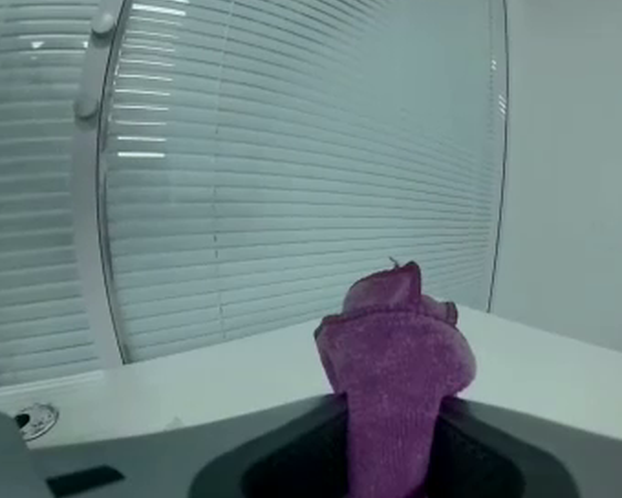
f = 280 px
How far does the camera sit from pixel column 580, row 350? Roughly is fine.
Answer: Approx. 30 cm
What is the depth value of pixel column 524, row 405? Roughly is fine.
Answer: Approx. 23 cm
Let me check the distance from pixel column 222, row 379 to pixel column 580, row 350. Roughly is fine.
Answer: Approx. 55 cm
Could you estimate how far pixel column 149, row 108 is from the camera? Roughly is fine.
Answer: Approx. 36 cm
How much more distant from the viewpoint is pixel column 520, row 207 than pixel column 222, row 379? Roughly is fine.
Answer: Approx. 47 cm
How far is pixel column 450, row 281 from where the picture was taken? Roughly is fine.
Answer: Approx. 78 cm
